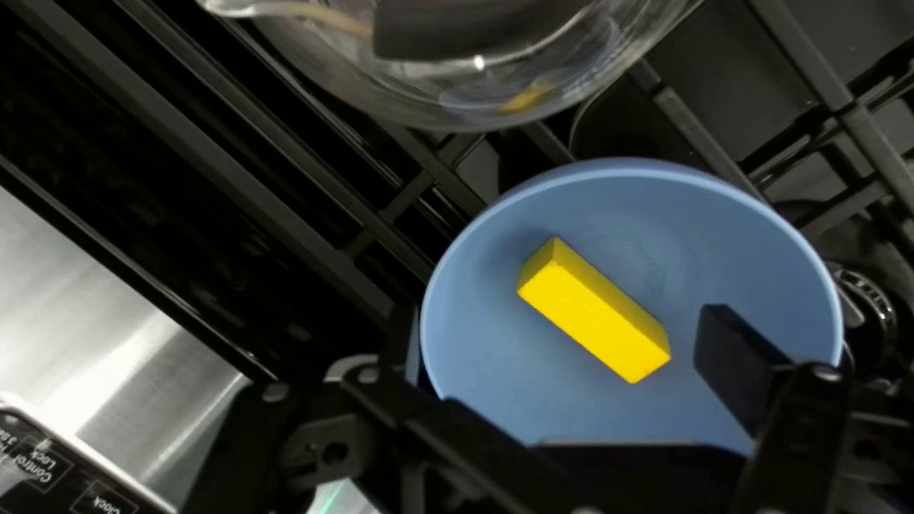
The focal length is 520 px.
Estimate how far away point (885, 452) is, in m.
0.113
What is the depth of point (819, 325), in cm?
19.8
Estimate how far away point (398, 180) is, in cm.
29.0
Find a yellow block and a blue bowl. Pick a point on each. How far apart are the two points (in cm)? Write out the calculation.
Yellow block: at (563, 286), depth ~ 25.6 cm
Blue bowl: at (687, 243), depth ~ 25.0 cm
Gap across the image ~ 6.2 cm
Depth gap = 25.6 - 25.0 = 0.6 cm
Straight-line distance = sqrt(gap across the image**2 + depth gap**2) = sqrt(6.2**2 + 0.6**2) = 6.2 cm
